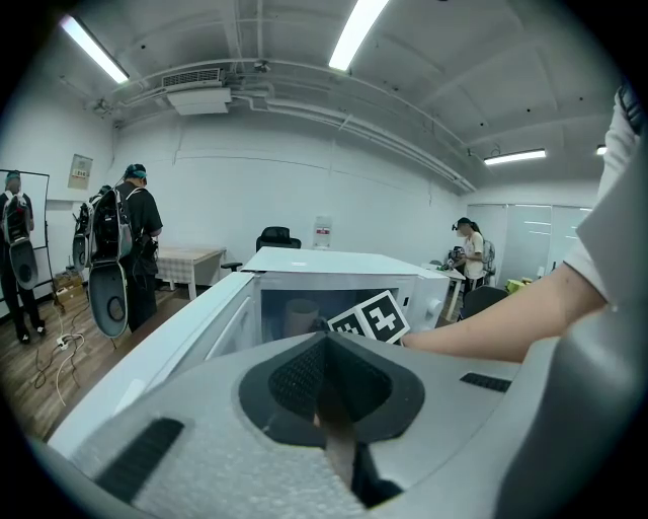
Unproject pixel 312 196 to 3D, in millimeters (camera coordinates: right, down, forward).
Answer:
(-183, -958, 2295)

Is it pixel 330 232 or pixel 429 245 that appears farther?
pixel 429 245

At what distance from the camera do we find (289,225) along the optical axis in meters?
2.279

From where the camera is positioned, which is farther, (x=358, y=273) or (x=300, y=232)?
(x=300, y=232)

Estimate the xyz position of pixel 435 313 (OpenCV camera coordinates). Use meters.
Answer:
(0.269, 0.136, 0.308)

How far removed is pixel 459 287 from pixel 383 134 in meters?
2.445

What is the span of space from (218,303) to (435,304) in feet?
1.310

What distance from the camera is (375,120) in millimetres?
2040

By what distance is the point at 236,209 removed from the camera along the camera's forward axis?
6.693 feet

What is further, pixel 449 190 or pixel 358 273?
pixel 449 190

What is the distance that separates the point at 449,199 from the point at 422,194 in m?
1.081

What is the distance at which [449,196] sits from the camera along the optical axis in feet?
10.241

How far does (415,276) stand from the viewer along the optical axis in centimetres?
31.8

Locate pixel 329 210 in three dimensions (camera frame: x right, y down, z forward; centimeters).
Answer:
(8.9, -75.6, 239.9)

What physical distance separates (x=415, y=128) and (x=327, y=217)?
8.814 ft

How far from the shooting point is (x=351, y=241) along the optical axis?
2.586 meters

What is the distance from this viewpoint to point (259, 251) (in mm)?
389

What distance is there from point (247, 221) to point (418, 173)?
3492mm

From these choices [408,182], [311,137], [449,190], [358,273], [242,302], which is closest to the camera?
[242,302]

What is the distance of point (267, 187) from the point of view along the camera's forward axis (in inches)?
82.84

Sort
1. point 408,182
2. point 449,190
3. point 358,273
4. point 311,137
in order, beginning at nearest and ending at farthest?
point 358,273
point 311,137
point 408,182
point 449,190

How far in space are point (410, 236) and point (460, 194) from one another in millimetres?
2425

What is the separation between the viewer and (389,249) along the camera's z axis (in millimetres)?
2826
